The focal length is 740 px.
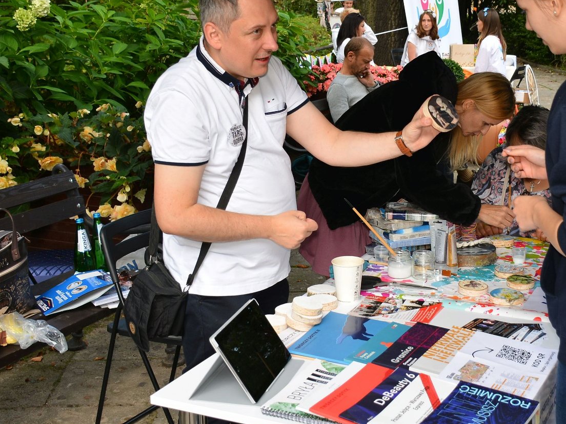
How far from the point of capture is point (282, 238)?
213cm

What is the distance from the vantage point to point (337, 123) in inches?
122

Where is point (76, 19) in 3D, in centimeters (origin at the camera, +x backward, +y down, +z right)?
(-522, -136, -145)

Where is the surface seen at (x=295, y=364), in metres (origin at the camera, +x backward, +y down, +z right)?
(-1.91, 0.39, 0.03)

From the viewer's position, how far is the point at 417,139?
2.51m

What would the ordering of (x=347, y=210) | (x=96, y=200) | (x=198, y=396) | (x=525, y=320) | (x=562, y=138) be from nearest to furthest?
(x=562, y=138), (x=198, y=396), (x=525, y=320), (x=347, y=210), (x=96, y=200)

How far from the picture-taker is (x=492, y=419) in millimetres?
1619

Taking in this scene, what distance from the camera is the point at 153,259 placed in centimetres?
245

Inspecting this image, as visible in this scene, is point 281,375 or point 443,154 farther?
point 443,154

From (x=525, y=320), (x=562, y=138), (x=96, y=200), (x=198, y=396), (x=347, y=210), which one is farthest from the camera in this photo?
(x=96, y=200)

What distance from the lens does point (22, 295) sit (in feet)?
9.99

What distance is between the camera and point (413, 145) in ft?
8.31

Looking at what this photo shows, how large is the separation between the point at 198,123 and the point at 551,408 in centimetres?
129

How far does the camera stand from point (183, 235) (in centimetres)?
211

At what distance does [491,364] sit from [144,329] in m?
1.07

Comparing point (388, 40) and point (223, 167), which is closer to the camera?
point (223, 167)

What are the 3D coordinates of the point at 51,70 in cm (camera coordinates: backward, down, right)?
(-455, -86, -141)

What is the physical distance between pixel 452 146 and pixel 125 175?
5.68 ft

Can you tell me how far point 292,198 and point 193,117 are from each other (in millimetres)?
502

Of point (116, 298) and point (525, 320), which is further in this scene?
point (116, 298)

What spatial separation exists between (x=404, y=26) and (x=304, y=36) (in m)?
3.64

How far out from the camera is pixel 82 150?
4.16 metres

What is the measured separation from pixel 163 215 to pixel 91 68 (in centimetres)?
284
